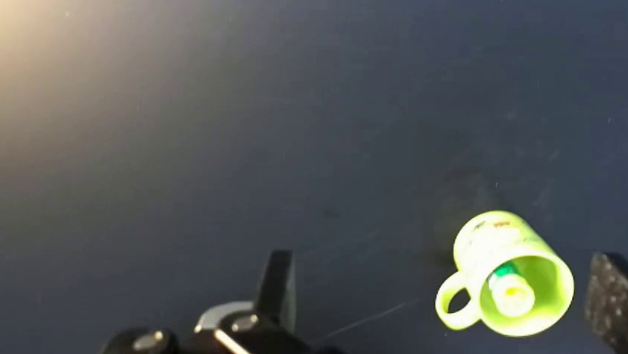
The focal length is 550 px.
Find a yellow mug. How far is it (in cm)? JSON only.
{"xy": [516, 278], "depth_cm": 45.4}
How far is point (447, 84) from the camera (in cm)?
50.6
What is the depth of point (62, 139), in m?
0.512
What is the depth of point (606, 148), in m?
0.534
